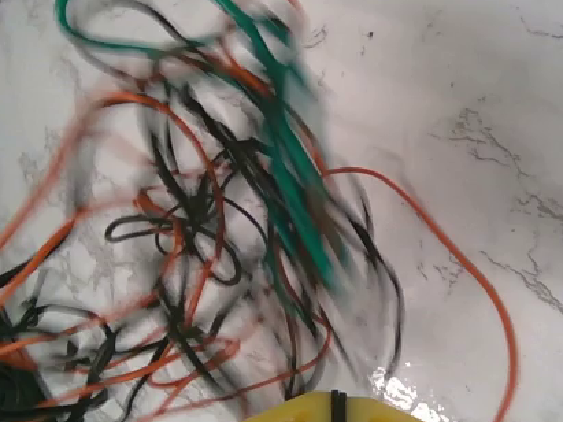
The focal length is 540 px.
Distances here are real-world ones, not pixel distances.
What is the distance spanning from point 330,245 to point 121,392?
7.00 inches

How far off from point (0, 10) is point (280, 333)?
50.0 cm

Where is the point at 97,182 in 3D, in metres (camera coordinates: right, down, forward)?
(-0.119, -0.018, 0.367)

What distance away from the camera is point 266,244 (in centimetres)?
24.1

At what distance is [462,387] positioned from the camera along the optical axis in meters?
0.166

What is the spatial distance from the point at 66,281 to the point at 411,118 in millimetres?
286

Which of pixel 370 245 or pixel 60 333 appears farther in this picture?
pixel 60 333

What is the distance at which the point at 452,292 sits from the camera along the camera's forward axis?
173mm

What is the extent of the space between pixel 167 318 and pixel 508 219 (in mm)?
191

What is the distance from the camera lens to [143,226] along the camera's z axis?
0.319m

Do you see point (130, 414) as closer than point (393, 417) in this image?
No

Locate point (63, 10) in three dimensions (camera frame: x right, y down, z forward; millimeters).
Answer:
(-170, -158, 442)

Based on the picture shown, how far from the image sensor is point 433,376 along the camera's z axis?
0.572 feet

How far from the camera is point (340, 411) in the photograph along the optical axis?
0.266 feet

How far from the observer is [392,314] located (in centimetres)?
18.9

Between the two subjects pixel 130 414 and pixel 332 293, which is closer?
pixel 332 293

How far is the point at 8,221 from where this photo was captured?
48.0cm

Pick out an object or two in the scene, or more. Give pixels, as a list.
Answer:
- green cable [304,192]
- cables [226,199]
